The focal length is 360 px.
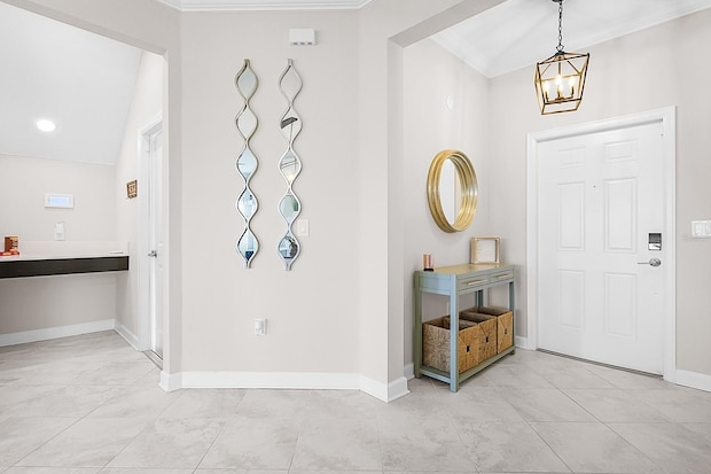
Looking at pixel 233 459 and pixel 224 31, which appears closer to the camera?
pixel 233 459

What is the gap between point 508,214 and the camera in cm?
359

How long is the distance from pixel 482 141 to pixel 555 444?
2738mm

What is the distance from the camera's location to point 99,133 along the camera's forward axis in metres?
3.84

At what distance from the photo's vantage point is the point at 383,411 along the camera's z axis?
225 cm

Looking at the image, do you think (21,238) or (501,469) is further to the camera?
(21,238)

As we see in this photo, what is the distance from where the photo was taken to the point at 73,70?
332 cm

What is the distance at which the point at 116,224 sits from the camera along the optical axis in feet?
13.5

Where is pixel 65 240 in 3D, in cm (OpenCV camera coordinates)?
(-313, 4, 389)

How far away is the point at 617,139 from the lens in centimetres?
298

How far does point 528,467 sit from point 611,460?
17.5 inches

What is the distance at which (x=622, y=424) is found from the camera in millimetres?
2097

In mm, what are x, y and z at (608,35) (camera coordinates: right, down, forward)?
(2089, -1668, 2958)

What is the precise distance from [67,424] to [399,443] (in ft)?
6.34

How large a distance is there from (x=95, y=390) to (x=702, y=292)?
4390mm

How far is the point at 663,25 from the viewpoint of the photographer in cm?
272

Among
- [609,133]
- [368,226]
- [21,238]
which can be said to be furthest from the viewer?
[21,238]

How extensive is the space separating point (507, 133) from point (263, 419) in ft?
10.8

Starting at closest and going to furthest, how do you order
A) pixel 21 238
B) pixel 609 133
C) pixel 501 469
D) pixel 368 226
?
pixel 501 469, pixel 368 226, pixel 609 133, pixel 21 238

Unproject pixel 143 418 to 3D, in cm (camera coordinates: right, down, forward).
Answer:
(-127, 109, 216)

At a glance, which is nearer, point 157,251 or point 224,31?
point 224,31

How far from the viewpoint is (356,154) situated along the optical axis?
8.45ft

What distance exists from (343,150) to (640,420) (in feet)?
8.24
